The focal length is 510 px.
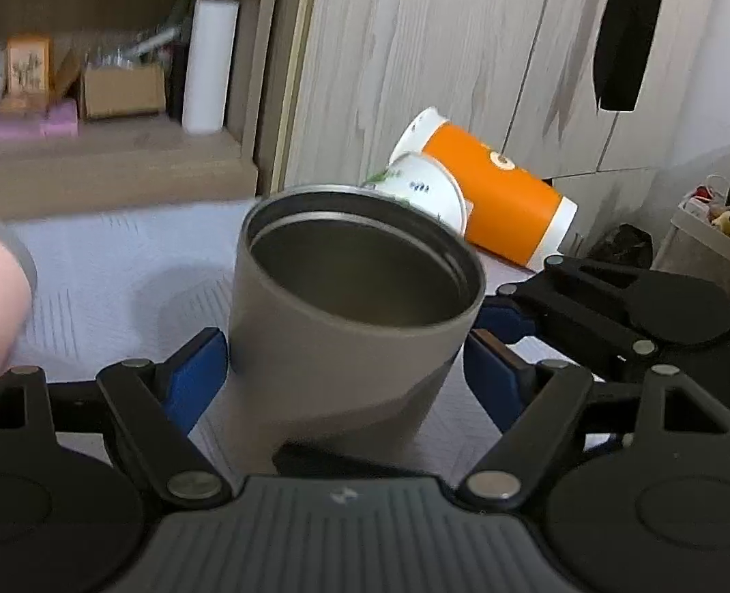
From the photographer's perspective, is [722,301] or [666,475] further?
[722,301]

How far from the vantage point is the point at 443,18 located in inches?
22.87

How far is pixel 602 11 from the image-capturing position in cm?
71.9

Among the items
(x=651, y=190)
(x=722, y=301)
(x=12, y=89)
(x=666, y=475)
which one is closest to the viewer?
(x=666, y=475)

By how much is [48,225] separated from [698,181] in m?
1.453

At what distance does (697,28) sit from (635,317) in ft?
4.344

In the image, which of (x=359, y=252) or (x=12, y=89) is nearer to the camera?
(x=359, y=252)

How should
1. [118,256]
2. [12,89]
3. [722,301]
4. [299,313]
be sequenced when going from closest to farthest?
1. [299,313]
2. [722,301]
3. [118,256]
4. [12,89]

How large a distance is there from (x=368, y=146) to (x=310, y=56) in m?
0.158

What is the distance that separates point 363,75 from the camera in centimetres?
58.1

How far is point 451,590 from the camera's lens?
49 mm

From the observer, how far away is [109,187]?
0.537m

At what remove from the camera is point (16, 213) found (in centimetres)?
48.8

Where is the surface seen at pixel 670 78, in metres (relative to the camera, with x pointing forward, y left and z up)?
(1.029, -0.782, 0.512)

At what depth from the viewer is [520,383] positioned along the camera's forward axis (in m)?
0.113

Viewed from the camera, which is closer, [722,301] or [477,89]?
[722,301]

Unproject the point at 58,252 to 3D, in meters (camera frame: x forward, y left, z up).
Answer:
(0.261, 0.180, 0.020)

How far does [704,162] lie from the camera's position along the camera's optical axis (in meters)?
1.140

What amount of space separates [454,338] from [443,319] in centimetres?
2.8

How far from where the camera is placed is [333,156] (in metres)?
0.635

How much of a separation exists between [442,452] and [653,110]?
3.885 ft

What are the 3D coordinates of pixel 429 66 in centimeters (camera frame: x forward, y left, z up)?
(62.0, -8.8, 29.9)

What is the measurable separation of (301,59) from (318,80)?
3.4 centimetres
